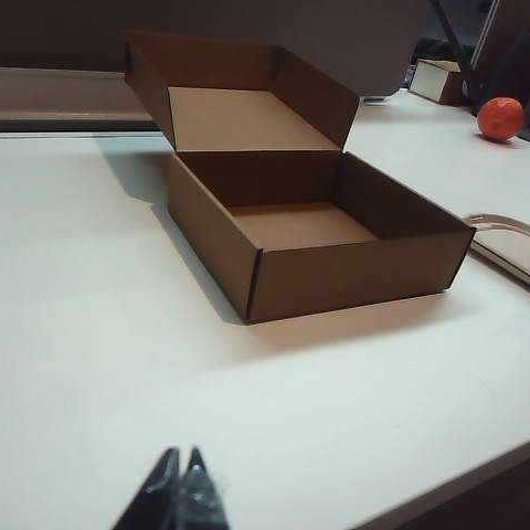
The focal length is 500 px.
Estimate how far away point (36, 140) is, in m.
0.613
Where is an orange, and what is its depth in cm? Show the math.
Position in the image: (499, 118)
Edge pixels: (501, 96), (501, 141)
Apparent size = 141 − 96 = 45 px
True size ≈ 8.0 cm
Depth = focal length × true size / apparent size = 500 × 8.0 / 45 = 88.9 cm
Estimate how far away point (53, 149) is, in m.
0.596
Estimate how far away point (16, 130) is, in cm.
63.0
